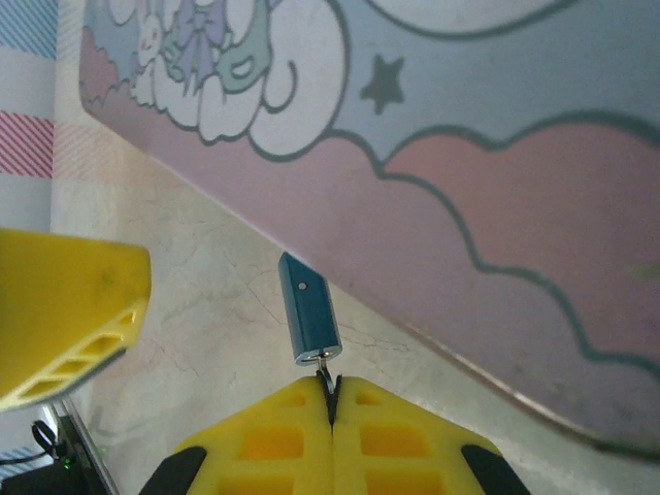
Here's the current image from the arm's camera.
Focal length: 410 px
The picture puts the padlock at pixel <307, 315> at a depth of 102 millimetres.
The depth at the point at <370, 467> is 59 millimetres.
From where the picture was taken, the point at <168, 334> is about 266 millimetres away.
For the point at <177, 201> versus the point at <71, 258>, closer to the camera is the point at <71, 258>.
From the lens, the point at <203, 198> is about 231 millimetres away.
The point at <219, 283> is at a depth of 217 millimetres.
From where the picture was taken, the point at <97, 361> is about 128 millimetres away.
